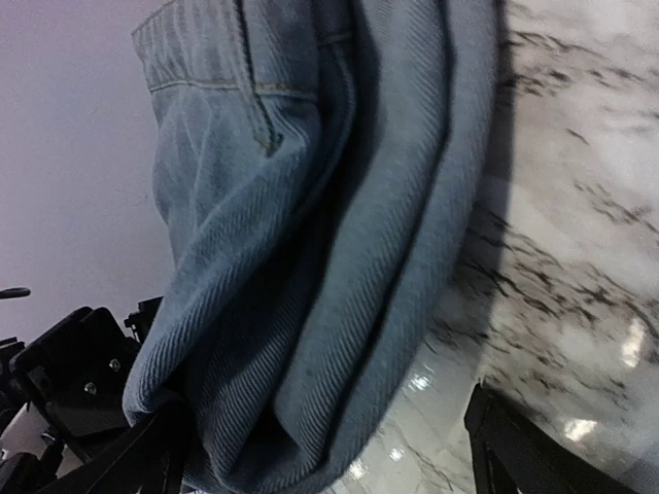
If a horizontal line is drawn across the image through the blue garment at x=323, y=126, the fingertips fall below it.
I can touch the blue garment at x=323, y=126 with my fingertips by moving 0 mm to the left, 76 mm up and 34 mm forward.
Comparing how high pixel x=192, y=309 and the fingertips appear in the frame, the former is higher.
